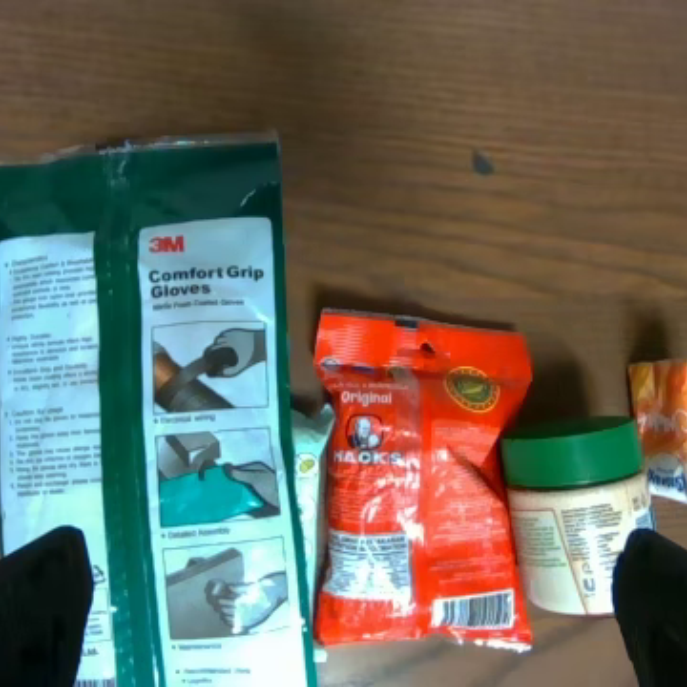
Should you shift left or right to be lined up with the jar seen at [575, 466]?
Right
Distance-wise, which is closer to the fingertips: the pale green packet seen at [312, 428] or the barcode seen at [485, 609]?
The pale green packet
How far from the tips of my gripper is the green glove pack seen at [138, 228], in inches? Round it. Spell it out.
Nine inches
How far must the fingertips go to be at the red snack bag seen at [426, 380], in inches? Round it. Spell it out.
Eight inches
